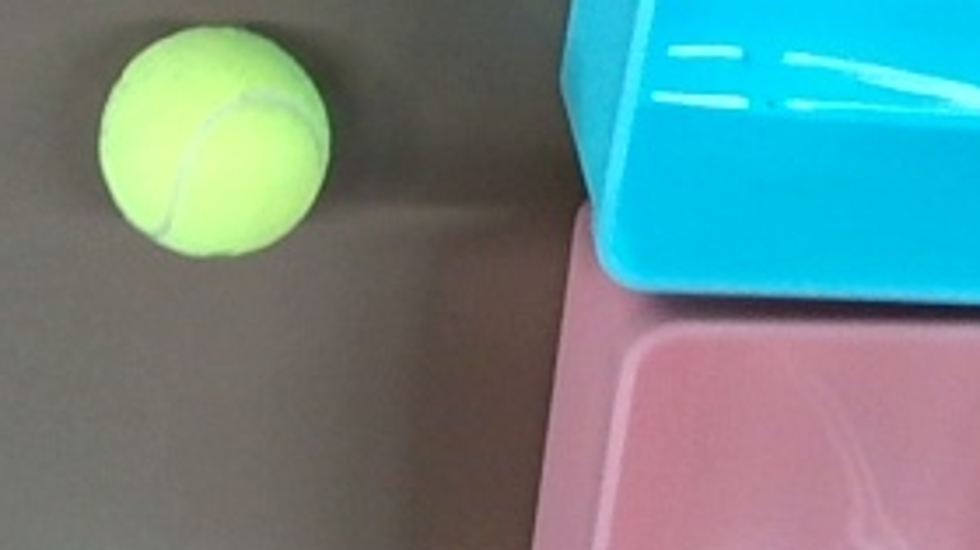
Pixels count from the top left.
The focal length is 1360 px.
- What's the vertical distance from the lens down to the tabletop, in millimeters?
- 395 mm
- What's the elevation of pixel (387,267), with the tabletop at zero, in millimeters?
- 0 mm
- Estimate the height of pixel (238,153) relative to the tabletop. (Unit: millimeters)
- 56 mm
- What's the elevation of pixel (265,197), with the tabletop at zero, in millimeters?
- 55 mm
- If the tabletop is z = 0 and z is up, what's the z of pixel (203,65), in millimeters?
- 35 mm
